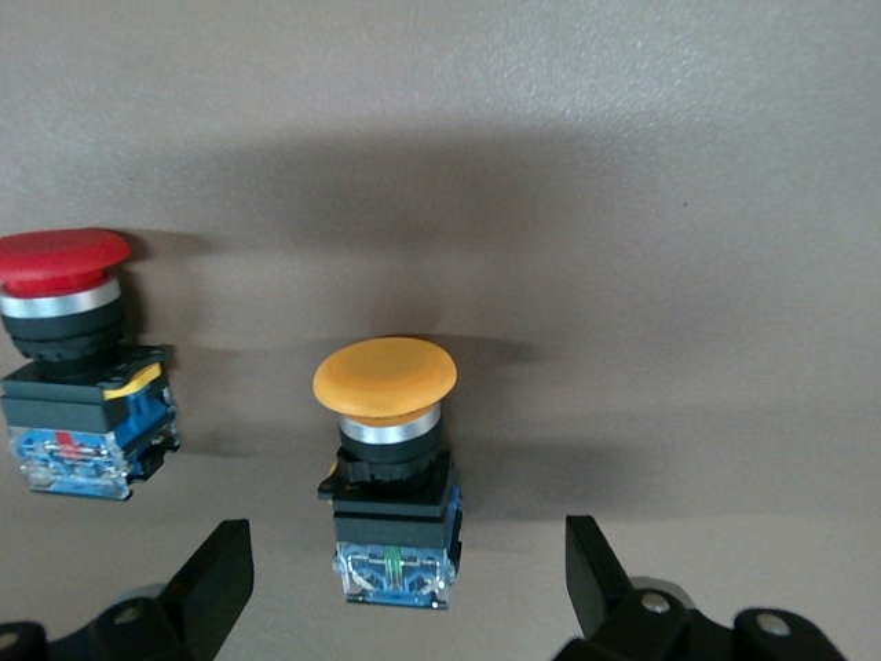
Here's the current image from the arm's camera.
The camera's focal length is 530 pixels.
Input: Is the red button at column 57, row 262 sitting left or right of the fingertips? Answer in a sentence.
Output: With the gripper as reference, the red button at column 57, row 262 sits to the left.
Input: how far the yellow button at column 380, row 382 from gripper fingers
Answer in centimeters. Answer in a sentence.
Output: The gap between the jaw tips and the yellow button at column 380, row 382 is about 5.1 centimeters.
